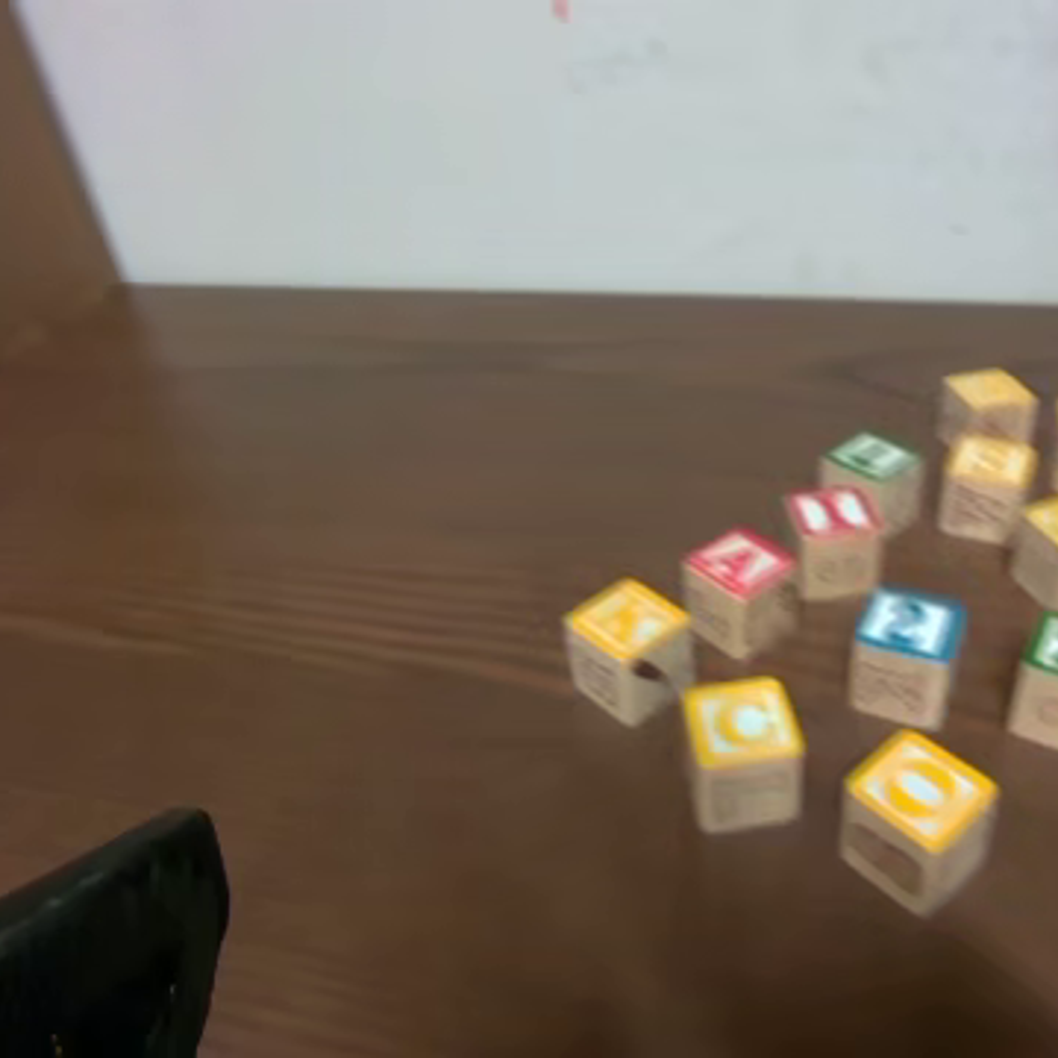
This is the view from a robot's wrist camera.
> Which way does the yellow cube seen at <742, 721> slide in the picture if it's pulled away from the yellow block seen at <912, 783>, right or left?
[A] left
[B] right
A
> In the camera image, which way should you move to go from the yellow cube seen at <742, 721> toward the yellow block seen at <912, 783>, right or left?
[A] left
[B] right
B
